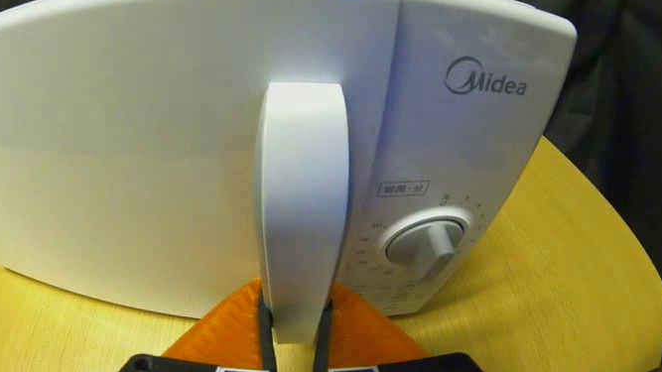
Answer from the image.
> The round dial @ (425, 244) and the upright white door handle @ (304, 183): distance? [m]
0.081 metres
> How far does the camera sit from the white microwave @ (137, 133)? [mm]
About 84 millimetres from the camera.
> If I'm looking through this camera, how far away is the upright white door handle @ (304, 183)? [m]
Its depth is about 0.073 metres.
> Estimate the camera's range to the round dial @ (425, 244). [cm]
It's about 13.2 centimetres away.
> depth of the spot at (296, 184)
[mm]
72 millimetres, roughly.
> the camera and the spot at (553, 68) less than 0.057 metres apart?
No
